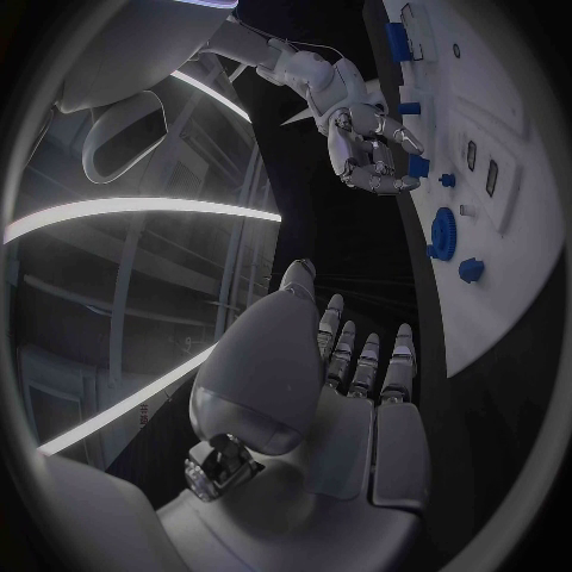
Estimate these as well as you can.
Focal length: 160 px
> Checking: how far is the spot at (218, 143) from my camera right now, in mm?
The depth is 2099 mm.
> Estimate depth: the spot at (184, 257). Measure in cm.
Approximately 193.6 cm.
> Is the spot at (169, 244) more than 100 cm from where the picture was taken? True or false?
true
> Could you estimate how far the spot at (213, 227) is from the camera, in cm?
That's 224.8 cm.
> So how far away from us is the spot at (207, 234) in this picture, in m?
Around 2.186 m.
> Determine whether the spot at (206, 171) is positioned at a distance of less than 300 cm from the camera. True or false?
true
